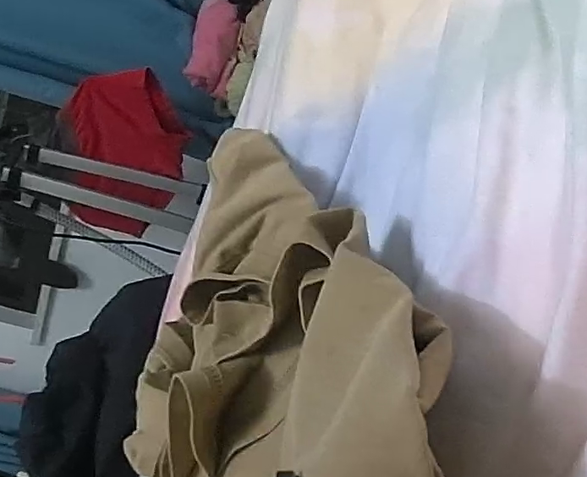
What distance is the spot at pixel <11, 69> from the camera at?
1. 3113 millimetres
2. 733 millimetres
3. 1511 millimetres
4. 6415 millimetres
3
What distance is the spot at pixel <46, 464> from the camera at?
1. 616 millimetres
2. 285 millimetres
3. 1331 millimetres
1
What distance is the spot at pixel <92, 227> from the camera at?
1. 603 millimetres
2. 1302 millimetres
2
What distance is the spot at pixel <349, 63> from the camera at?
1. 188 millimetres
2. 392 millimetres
2
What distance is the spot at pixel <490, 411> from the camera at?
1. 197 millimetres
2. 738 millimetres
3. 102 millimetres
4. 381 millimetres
1
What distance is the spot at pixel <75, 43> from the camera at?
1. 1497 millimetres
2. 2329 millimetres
1
